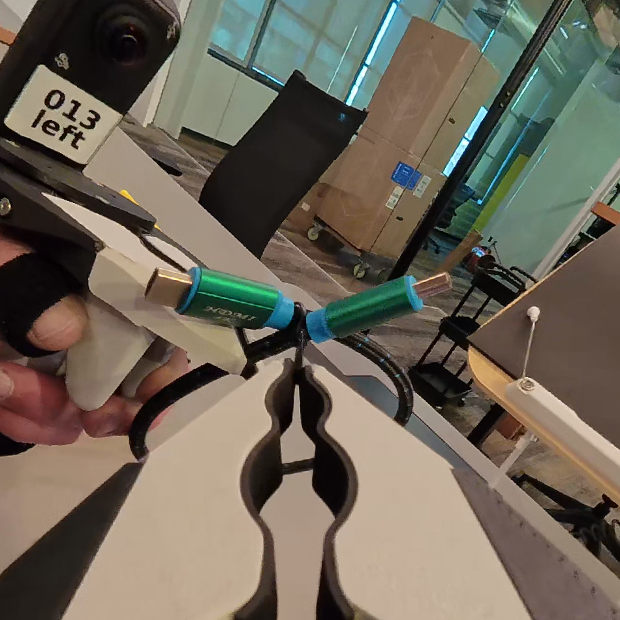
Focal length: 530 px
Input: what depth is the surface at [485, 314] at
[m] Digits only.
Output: 4.826
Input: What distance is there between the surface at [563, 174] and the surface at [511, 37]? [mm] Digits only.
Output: 1171
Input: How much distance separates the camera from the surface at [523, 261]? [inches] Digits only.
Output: 192.0
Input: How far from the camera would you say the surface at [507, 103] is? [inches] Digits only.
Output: 75.0
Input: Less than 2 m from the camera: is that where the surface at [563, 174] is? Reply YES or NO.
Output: NO.
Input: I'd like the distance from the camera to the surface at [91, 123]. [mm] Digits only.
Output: 249
